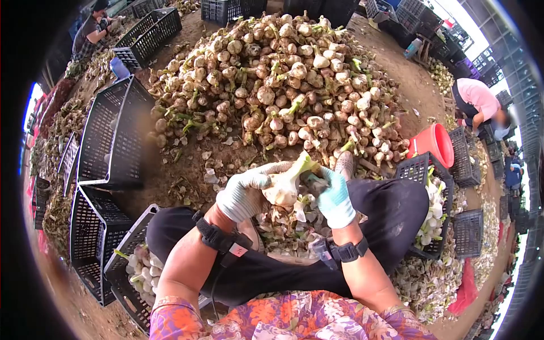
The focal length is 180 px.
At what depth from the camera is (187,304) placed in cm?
16.7

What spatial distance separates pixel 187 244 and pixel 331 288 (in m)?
0.33

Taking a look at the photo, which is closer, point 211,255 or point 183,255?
point 183,255

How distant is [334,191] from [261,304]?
0.23 meters

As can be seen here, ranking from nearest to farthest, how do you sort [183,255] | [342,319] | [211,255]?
[342,319]
[183,255]
[211,255]

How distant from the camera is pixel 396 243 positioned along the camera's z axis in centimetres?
29.5

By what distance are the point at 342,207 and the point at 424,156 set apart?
2.143ft

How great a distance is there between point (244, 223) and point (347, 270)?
1.232ft

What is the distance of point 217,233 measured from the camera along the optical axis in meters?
0.25

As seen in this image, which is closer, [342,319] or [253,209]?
[342,319]

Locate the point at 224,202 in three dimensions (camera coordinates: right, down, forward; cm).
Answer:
(-10.0, 4.2, 25.9)

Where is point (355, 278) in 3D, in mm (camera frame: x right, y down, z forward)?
(122, 187, 261)

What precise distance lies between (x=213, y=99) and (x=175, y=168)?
306mm

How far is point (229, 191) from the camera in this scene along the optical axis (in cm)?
25.4

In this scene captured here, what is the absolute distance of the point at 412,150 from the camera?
0.78 metres

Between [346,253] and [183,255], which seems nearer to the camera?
[183,255]

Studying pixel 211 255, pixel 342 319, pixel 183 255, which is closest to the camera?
pixel 342 319

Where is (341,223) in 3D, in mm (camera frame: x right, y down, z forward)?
(89, 82, 276)

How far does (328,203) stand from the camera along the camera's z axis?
276 millimetres

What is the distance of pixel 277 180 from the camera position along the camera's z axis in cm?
25.3

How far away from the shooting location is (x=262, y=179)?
243 mm

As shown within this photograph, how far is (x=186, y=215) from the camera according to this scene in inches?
10.26

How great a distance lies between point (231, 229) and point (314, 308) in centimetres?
19.9
